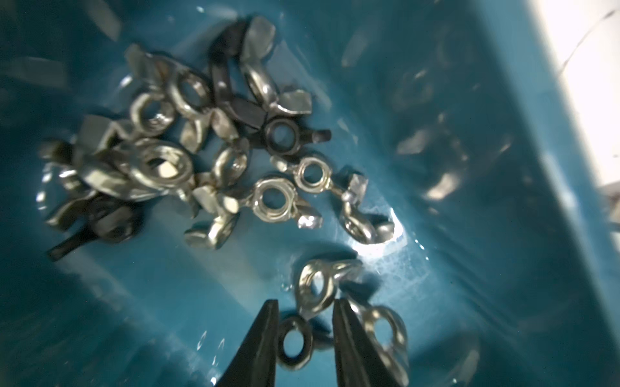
the dark nut at (295, 362) vertical displacement from fingertip boresight, wrist camera: down by 3.0 cm
the dark nut at (295, 362) observed depth: 10.6 cm
side offset from the jaws to the dark nut at (295, 362): left by 0.5 cm
